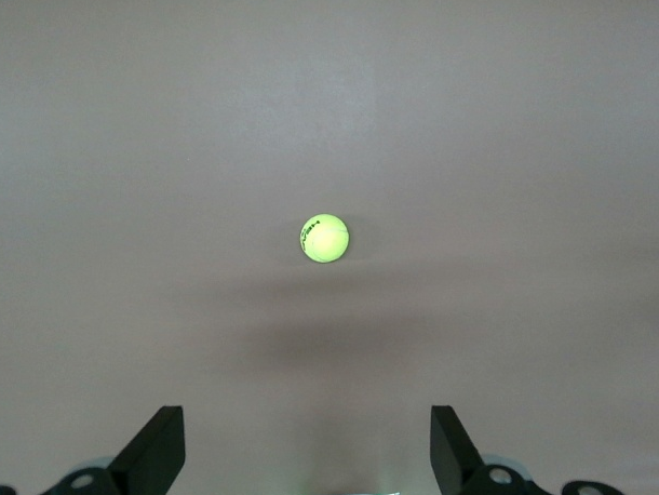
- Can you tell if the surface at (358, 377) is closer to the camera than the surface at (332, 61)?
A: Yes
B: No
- B: No
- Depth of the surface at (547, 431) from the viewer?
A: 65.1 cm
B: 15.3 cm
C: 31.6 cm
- A: 65.1 cm
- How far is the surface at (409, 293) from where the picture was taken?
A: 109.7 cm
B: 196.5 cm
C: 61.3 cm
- C: 61.3 cm
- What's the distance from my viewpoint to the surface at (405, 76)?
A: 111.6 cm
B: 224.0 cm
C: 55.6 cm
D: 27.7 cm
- C: 55.6 cm
